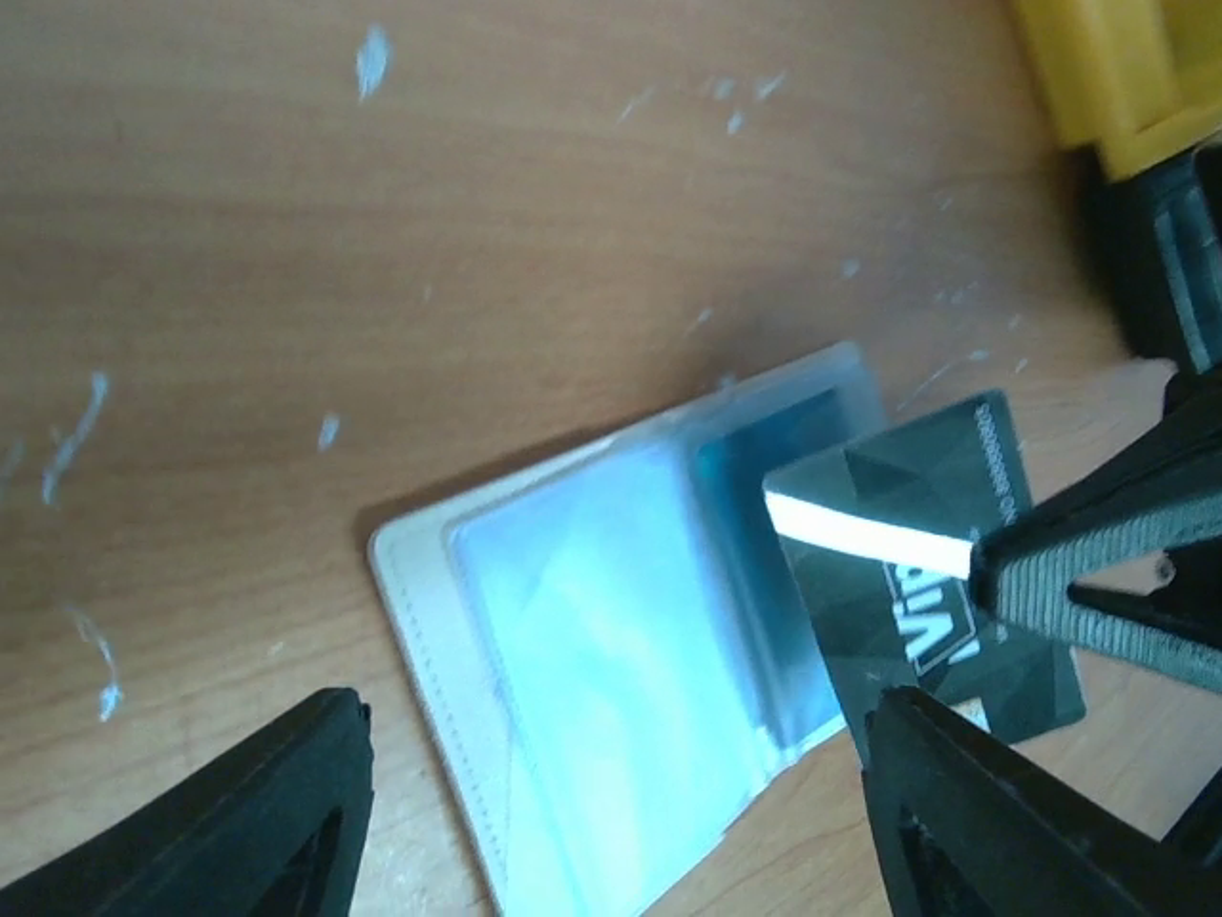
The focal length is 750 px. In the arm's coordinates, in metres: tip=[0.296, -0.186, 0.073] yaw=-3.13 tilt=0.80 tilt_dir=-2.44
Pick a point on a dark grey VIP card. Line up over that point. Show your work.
Dark grey VIP card: pixel (944, 476)
Spot straight below the gripper: (415, 653)
Offset right in the image ≈ 0.095 m
Offset up in the image ≈ 0.034 m
Image right, in the arm's axes = (cos(yaw), sin(yaw)) = (cos(-3.13), sin(-3.13)) = (-1.000, -0.012)
Image up, in the arm's axes = (-sin(yaw), cos(yaw)) = (0.012, -1.000)
Move = offset right · image right + offset up · image up = 0.095 · (-1.000, -0.012) + 0.034 · (0.012, -1.000) = (-0.095, -0.035) m
Target = tip + move = (0.296, -0.186) + (-0.095, -0.035) = (0.201, -0.221) m
Length of the move = √((-0.095)² + (-0.035)²) = 0.101 m
Lined up already (within 0.02 m)? 0.101 ≥ 0.02, so no
